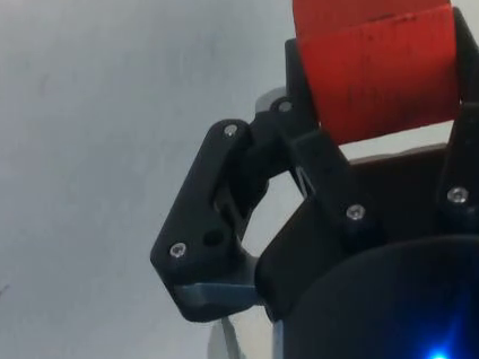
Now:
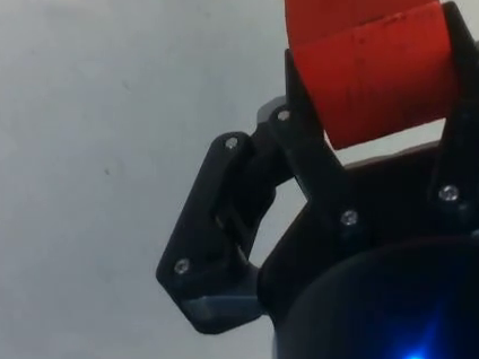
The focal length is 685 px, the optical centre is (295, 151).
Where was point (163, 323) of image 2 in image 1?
[46, 180]
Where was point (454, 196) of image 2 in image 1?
moved
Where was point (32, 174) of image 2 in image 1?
out of view
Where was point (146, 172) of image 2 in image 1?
out of view
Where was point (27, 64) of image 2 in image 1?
out of view
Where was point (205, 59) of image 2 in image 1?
out of view
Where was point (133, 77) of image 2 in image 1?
out of view
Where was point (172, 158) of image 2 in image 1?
out of view
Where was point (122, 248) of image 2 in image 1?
out of view
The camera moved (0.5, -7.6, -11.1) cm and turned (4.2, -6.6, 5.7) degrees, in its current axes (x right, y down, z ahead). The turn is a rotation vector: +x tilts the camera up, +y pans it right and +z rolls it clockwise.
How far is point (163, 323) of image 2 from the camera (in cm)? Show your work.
Match in image 1: (46, 180)
Lens distortion: small
Corrected for the turn = (46, 180) rotated by (-4.2, 6.6, -5.7) degrees = (137, 249)
Parallax in y = 249 - 323 = -74 px
Pixels from centre = 249 - 151 = 98 px
Depth = (focal length × move down - pixels from centre × move ahead) / parallax = (685 × (-7.6) - 98 × (-11.1)) / (-74) = (-5206 - (-1087.8)) / (-74) = -4118.2 / (-74) = 55.7 cm
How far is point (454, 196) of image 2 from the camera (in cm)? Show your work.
Match in image 1: it moved, so can't triangulate
Depth by eye ≈ 13.4 cm
